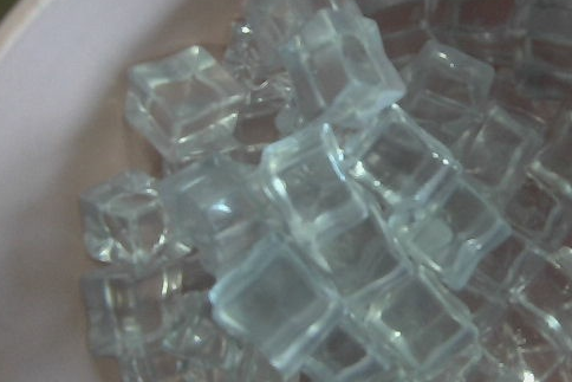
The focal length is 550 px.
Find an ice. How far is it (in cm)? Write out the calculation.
Position in the image: (344, 77)
Edges: (314, 18), (363, 124)
Size in the image = sqrt((363 - 314)**2 + (124 - 18)**2) = 117 px
True size ~ 2.9 cm
Depth = focal length * true size / size in the image = 550 * 2.9 / 117 = 13.6 cm
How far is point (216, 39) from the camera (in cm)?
15.5
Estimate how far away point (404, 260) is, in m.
0.148
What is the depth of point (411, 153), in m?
0.145
